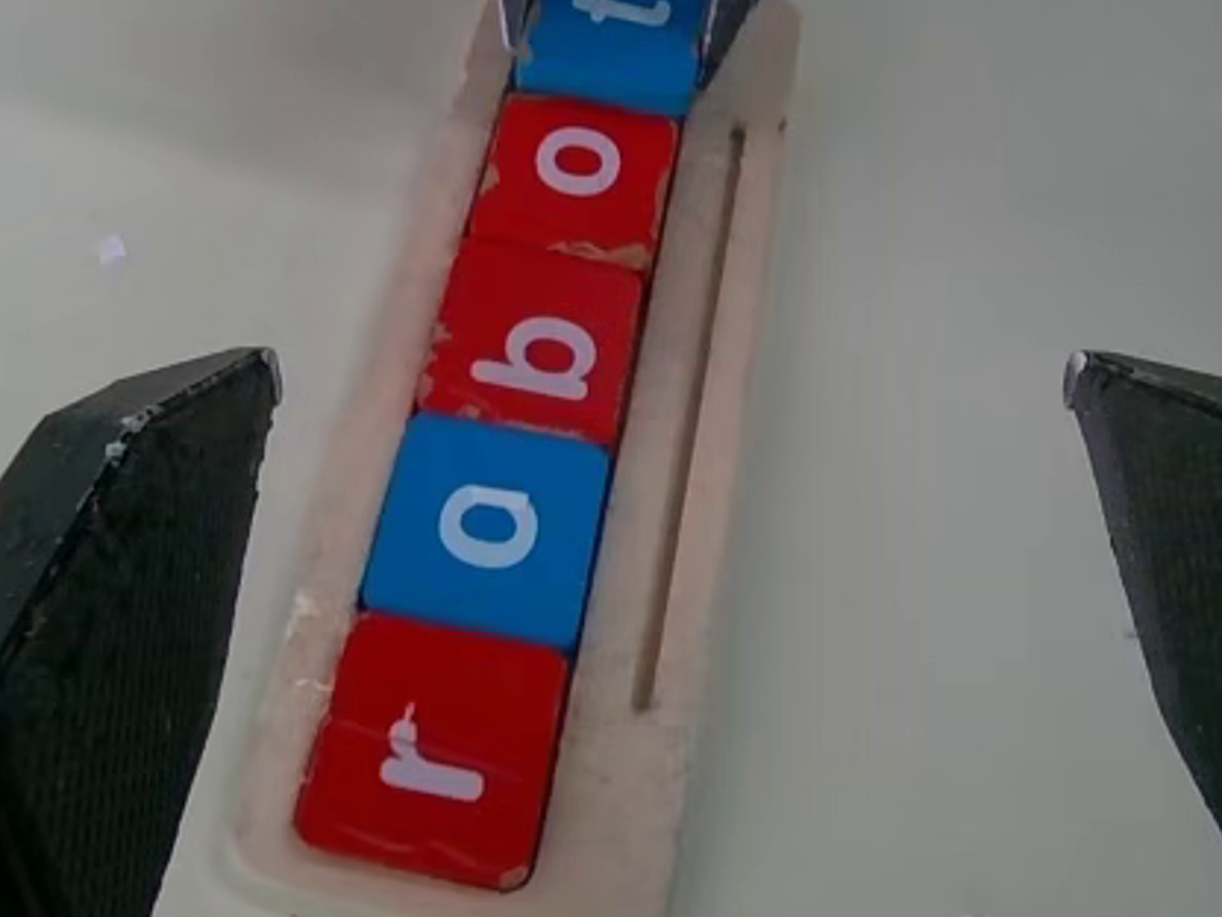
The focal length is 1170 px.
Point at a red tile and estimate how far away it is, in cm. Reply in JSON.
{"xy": [436, 745], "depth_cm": 15.0}
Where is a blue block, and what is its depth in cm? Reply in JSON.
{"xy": [489, 530], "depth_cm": 16.5}
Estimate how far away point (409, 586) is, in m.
0.161
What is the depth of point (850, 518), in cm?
17.9
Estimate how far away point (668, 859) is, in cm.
15.0
